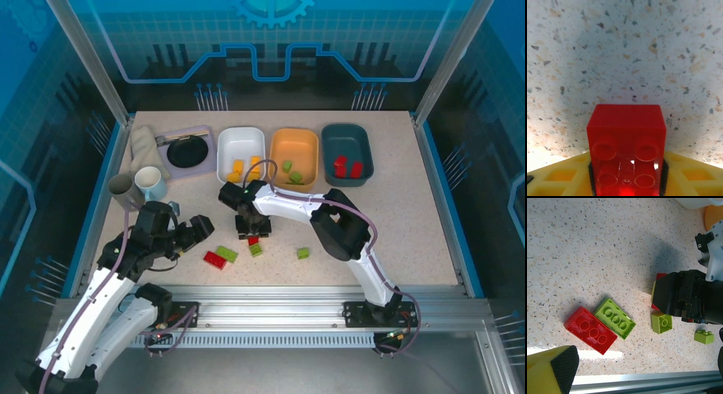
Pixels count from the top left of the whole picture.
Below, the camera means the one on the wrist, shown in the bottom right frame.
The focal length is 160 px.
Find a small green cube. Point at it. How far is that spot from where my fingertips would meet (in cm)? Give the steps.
Where the fingertips would meet: at (647, 354), depth: about 9.3 cm
Small green cube: at (662, 322), depth: about 27.7 cm
Ahead = object depth - fingertip depth = 27.7 - 9.3 = 18.4 cm
Right of the fingertips: about 2.8 cm
Down from the fingertips: about 1.2 cm
Straight-line distance = sqrt(ahead^2 + right^2 + down^2) = sqrt(18.4^2 + 2.8^2 + 1.2^2) = 18.7 cm
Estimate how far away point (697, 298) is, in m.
0.196
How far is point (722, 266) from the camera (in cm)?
21.0
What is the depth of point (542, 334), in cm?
18.9
